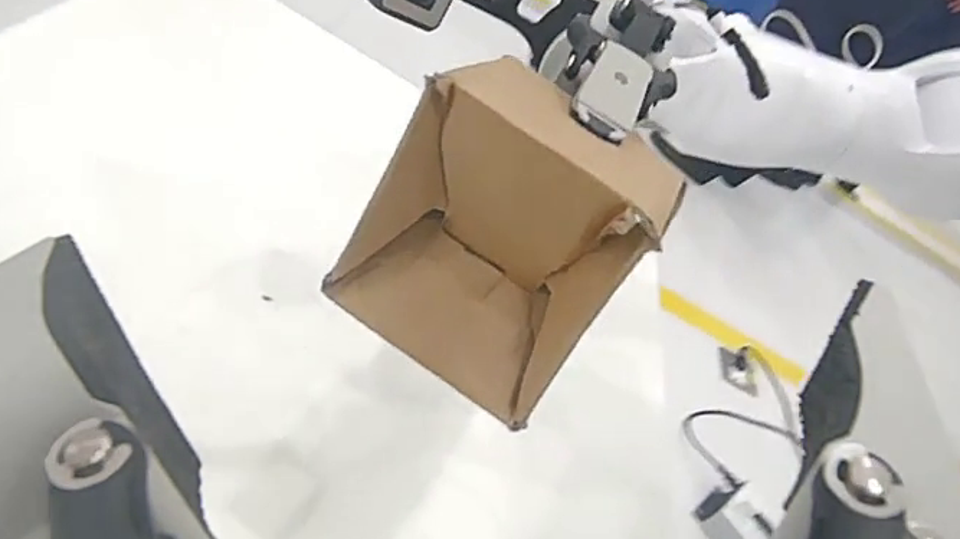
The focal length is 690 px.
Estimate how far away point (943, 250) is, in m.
3.47
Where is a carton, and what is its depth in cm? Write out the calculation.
Pixel: (491, 203)
Edges: (393, 156), (605, 307)
Span in the image = sqrt((605 - 393)^2 + (307 - 156)^2) = 260 px
Real span ≈ 7.4 cm
Depth = focal length * real span / span in the image = 690 * 7.4 / 260 = 19.6 cm
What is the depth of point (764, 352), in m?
1.98
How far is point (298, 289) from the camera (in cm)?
47.0
